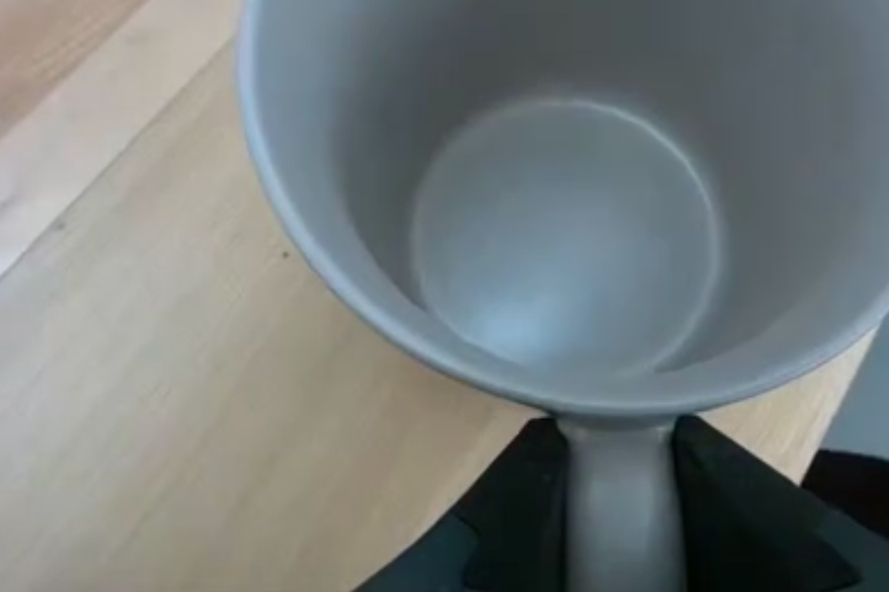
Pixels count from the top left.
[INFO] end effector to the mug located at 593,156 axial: 5 centimetres
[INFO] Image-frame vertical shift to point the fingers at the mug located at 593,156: Up
